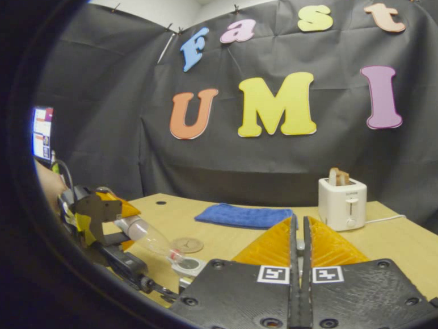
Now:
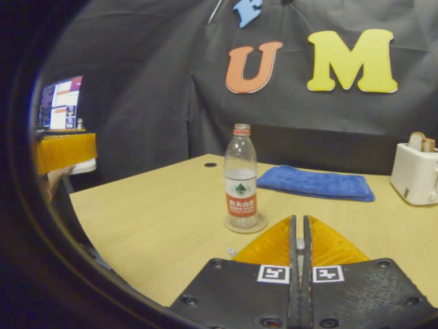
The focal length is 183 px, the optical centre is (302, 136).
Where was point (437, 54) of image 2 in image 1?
[355, 90]
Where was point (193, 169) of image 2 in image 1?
[147, 206]
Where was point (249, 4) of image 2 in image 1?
[193, 46]
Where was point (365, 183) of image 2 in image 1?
[291, 215]
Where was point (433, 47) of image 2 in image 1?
[352, 83]
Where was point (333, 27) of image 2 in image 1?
[261, 73]
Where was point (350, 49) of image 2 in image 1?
[274, 95]
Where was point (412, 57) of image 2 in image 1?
[331, 96]
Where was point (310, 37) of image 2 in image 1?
[241, 85]
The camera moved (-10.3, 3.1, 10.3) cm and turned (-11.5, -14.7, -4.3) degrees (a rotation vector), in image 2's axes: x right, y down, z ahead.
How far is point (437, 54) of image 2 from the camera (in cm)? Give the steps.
Same point in image 1: (355, 90)
Lens distortion: too large to triangulate
Depth by eye ≈ 50.1 cm
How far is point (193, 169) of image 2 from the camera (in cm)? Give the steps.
Same point in image 1: (147, 206)
Lens distortion: too large to triangulate
Depth by eye ≈ 65.1 cm
